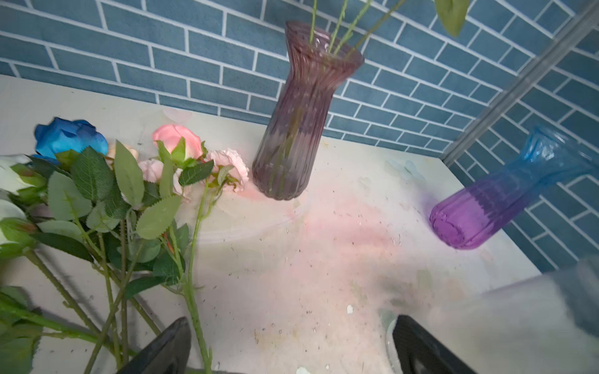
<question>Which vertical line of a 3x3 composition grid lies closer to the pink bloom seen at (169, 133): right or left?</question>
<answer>left</answer>
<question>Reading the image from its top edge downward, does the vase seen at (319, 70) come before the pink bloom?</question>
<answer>yes</answer>
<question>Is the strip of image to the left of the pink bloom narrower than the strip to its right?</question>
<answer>yes</answer>
